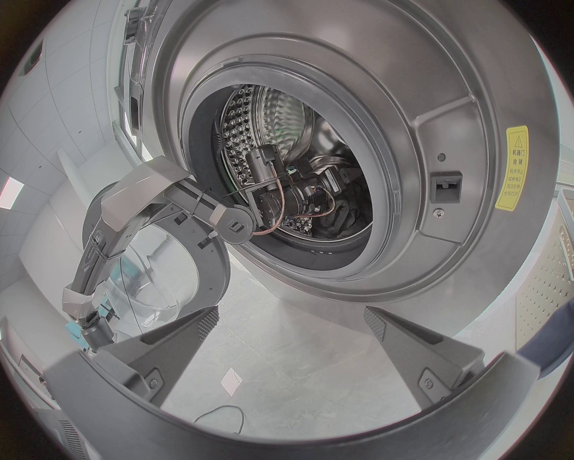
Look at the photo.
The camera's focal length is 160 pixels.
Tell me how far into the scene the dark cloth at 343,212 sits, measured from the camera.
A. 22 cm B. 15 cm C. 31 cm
C
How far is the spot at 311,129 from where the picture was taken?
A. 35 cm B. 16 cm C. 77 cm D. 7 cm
A
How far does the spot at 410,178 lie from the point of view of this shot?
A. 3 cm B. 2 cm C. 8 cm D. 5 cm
C
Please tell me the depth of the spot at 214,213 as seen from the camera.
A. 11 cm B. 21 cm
B
